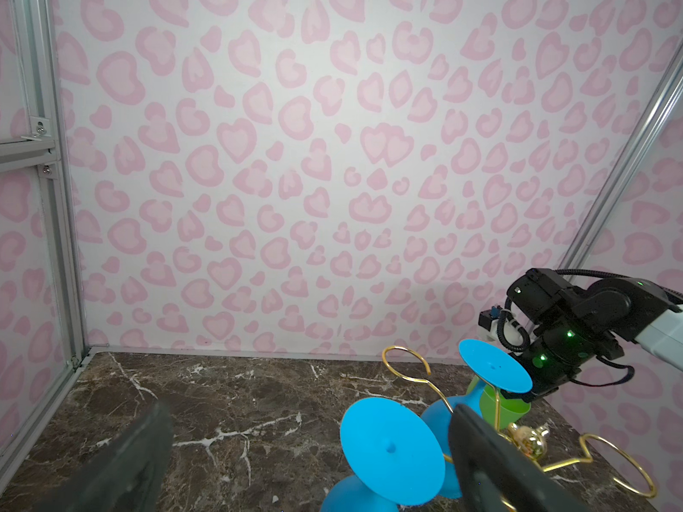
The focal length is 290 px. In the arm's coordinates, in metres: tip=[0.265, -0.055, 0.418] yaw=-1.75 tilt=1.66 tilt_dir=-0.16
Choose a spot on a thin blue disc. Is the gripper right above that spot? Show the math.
Thin blue disc: pixel (390, 445)
Going straight down, the gripper lands: below the picture
Error right in the picture ≈ 0.088 m
Error up in the picture ≈ 0.081 m
Picture right, in the arm's axes = (cos(yaw), sin(yaw)) = (cos(-1.75), sin(-1.75)) = (-0.178, -0.984)
Picture up, in the arm's axes = (-sin(yaw), cos(yaw)) = (0.984, -0.178)
Move = error right × picture right + error up × picture up = 0.088 × (-0.178, -0.984) + 0.081 × (0.984, -0.178) = (0.064, -0.101) m
Goal = tip + move = (0.265, -0.055) + (0.064, -0.101) = (0.329, -0.156) m
Length of the move = √(0.064² + (-0.101)²) = 0.120 m
Lined up (within 0.02 m)? 0.120 ≥ 0.02, so no
